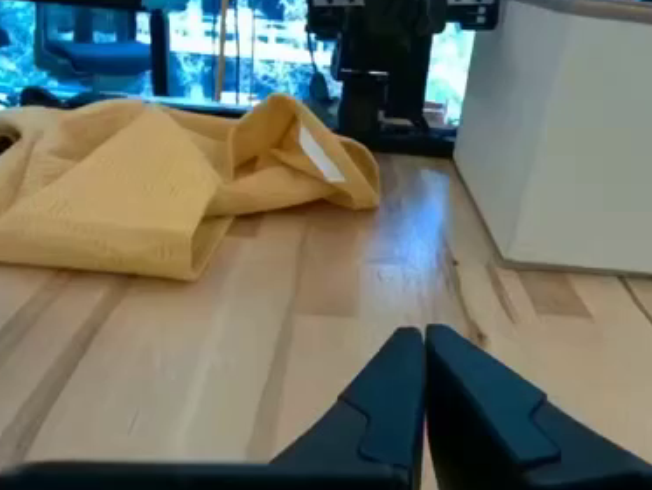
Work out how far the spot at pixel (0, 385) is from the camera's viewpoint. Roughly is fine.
29cm
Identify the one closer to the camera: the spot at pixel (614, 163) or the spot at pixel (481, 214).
The spot at pixel (614, 163)
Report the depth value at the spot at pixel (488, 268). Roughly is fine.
42cm
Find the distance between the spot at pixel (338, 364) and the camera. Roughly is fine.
31cm
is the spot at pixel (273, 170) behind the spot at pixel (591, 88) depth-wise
Yes
